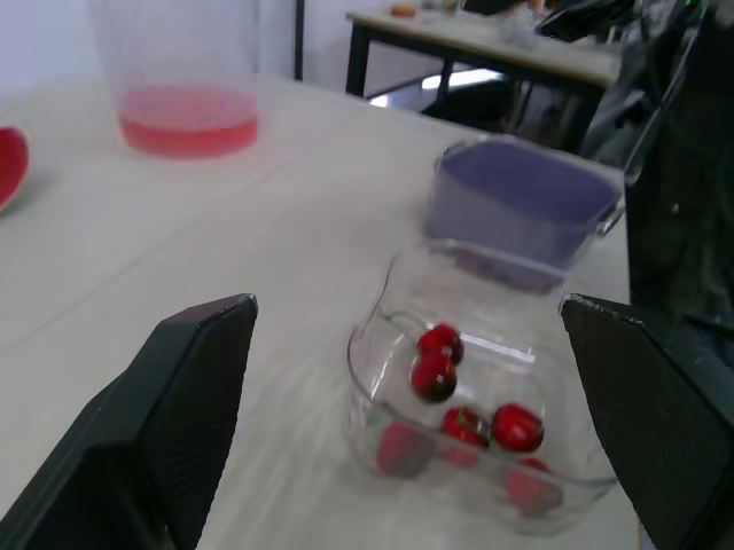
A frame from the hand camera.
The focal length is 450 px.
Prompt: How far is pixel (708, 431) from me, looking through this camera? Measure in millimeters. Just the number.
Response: 59

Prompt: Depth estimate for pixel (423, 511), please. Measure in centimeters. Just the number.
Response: 23.7

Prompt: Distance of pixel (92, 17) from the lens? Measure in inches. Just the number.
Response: 17.4

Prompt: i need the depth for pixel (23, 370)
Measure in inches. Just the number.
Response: 10.6

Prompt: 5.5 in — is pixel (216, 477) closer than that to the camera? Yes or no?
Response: yes

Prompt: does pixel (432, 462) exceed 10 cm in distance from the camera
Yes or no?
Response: yes

